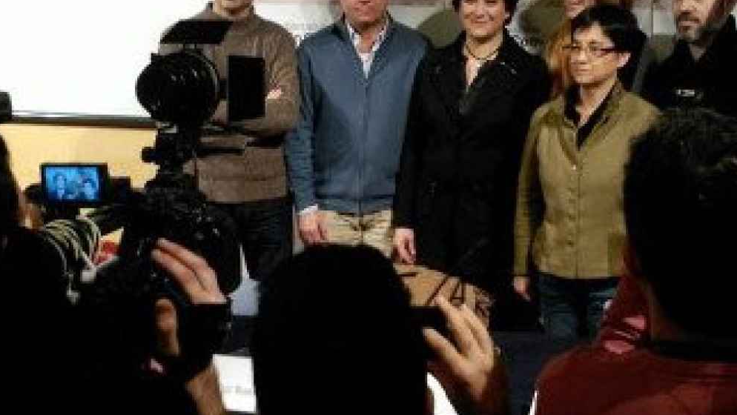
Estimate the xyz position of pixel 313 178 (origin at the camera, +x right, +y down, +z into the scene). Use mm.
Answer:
(-169, -90, 3904)

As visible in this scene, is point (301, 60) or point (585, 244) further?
point (301, 60)

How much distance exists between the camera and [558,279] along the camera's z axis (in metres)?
3.29

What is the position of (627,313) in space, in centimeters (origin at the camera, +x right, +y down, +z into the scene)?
(34, 14, 168)

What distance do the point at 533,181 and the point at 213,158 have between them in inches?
39.8

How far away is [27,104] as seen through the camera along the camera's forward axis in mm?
4690

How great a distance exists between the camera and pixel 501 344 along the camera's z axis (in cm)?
266

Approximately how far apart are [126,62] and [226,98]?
219cm

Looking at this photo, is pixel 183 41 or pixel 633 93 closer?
pixel 183 41

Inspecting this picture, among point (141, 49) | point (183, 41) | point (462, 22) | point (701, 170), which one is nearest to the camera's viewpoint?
point (701, 170)

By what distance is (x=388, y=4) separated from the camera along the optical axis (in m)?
4.19

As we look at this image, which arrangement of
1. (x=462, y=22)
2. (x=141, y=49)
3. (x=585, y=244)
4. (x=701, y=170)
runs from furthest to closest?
(x=141, y=49) > (x=462, y=22) > (x=585, y=244) > (x=701, y=170)

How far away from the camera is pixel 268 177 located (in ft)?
12.8

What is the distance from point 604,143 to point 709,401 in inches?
78.2

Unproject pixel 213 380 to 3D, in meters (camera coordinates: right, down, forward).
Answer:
(-0.18, 0.20, 1.46)

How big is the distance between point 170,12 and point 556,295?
1875 millimetres

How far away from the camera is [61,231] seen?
70.2 inches

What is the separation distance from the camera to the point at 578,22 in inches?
126

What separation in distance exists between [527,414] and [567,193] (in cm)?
126

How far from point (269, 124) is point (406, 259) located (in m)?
0.56

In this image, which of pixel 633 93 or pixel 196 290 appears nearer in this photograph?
pixel 196 290

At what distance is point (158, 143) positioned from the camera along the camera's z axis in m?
2.24

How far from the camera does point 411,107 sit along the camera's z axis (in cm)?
369
